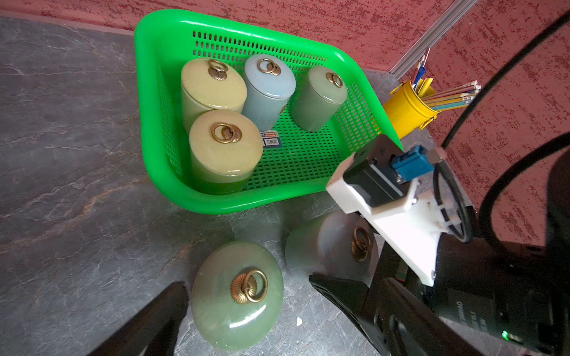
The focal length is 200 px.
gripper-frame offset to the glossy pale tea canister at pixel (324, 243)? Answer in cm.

It's 4.2 centimetres right, 5.8 centimetres down and 8.8 centimetres forward in the gripper's frame.

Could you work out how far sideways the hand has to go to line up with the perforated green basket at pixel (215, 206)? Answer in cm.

6.1 centimetres left.

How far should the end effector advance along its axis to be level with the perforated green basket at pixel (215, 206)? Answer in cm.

About 8.8 centimetres along the axis.

